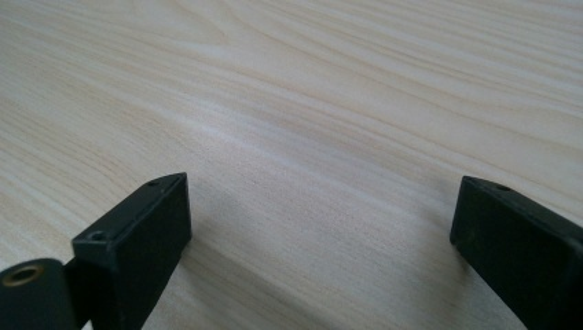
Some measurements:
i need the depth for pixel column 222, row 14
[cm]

15.4 cm

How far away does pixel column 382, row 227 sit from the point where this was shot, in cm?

10.5 cm

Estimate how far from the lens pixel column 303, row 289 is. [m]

0.097 m

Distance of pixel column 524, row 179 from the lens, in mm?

113 mm

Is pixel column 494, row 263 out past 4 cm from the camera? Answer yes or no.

Yes

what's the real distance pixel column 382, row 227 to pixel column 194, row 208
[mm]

68 mm

